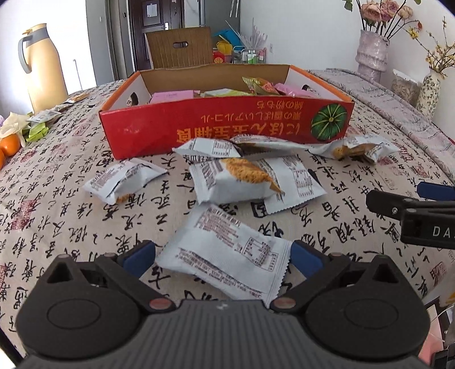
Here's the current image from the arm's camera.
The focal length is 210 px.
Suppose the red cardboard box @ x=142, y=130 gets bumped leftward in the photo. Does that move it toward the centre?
no
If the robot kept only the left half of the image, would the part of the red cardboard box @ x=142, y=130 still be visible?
yes
